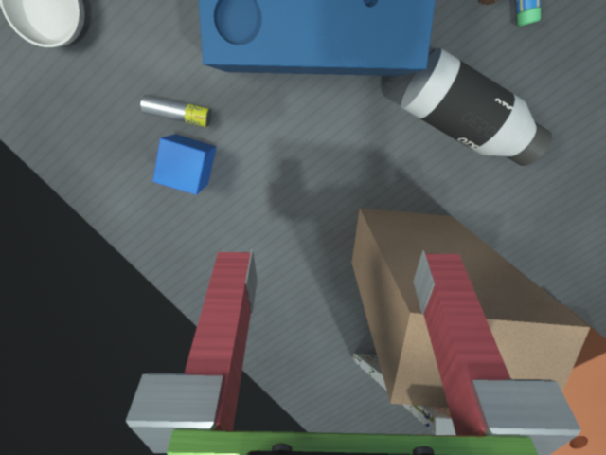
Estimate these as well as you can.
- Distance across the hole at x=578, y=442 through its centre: 0.016 meters
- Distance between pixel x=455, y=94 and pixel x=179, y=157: 0.198 meters
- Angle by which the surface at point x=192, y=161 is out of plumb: 90°
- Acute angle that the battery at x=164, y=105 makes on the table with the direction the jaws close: 12°
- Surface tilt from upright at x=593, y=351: 0°
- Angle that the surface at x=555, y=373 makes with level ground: 0°
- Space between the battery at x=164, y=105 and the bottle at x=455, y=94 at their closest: 0.146 meters
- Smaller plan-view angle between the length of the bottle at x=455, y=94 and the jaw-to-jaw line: 28°
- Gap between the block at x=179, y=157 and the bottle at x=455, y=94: 0.147 meters
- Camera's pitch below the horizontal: 70°
